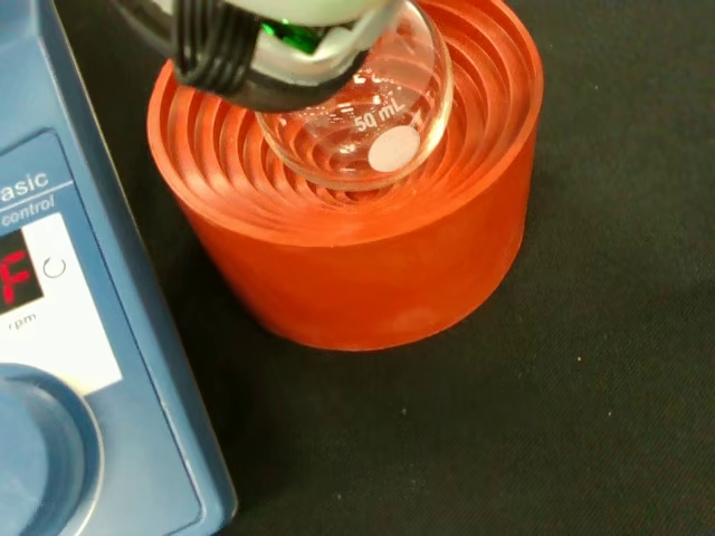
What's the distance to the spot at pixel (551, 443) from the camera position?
The camera is separated from the spot at pixel (551, 443) by 16.0 cm.
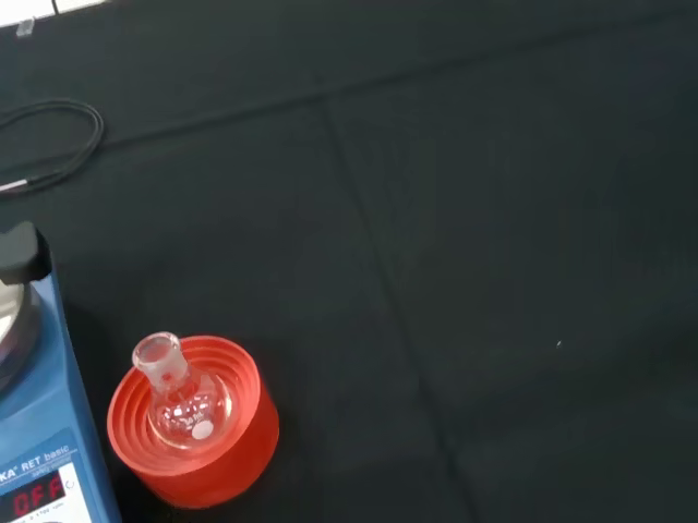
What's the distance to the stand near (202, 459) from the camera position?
The camera is separated from the stand near (202, 459) by 38.3 cm.
